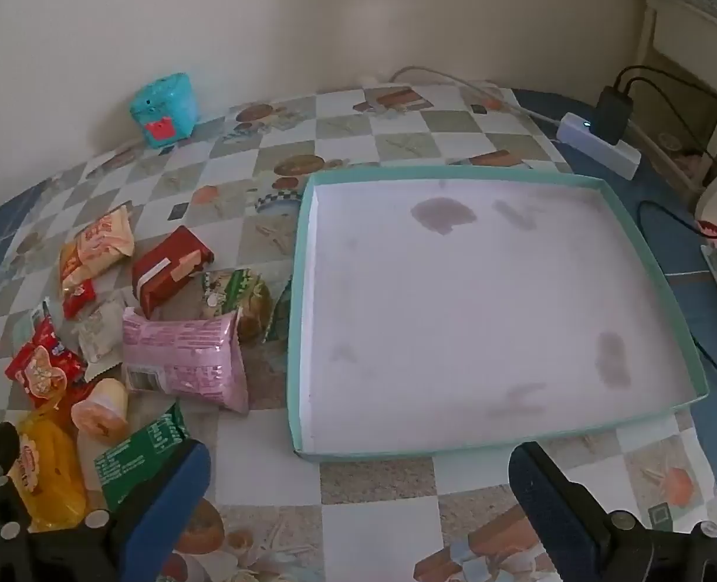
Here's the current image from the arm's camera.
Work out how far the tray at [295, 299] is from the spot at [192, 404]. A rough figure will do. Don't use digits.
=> ten centimetres
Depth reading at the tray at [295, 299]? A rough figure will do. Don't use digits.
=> twenty-three centimetres
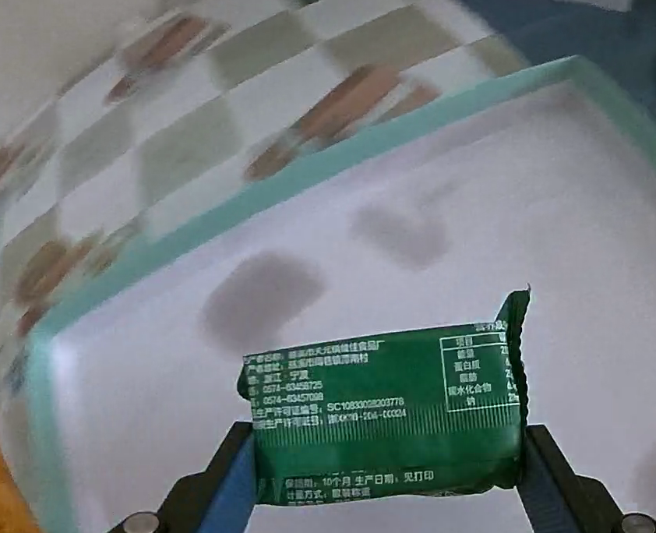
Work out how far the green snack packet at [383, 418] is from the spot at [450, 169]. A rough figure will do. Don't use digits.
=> fourteen centimetres
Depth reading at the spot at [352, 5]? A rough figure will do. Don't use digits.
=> twenty-nine centimetres
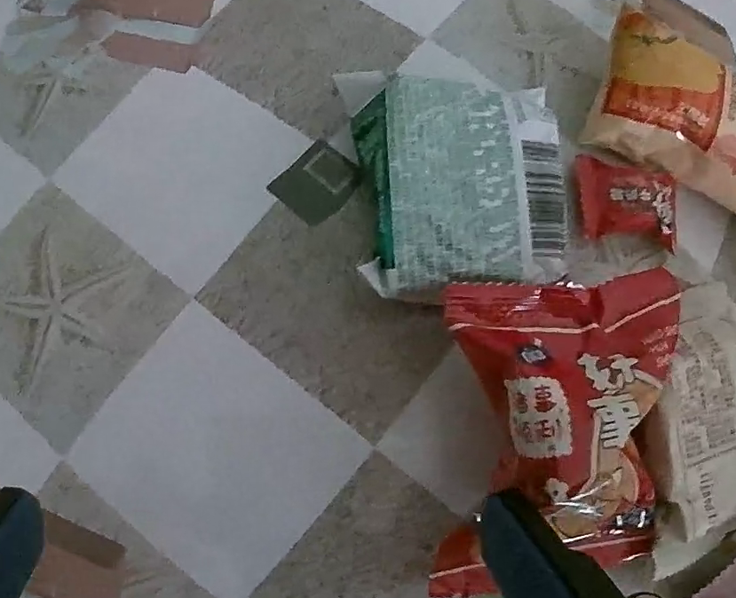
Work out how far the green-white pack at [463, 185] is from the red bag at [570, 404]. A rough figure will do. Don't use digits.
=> six centimetres
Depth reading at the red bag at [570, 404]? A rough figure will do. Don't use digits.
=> twelve centimetres
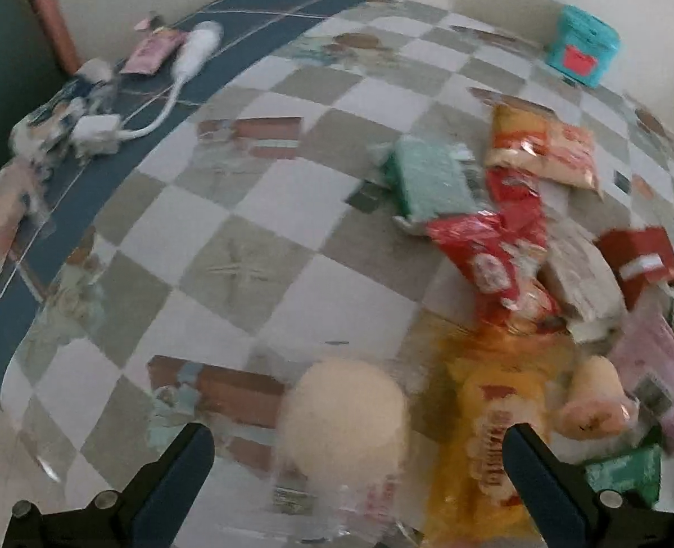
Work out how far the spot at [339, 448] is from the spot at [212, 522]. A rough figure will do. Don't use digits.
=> nine centimetres
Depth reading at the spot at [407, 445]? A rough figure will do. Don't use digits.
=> fifteen centimetres
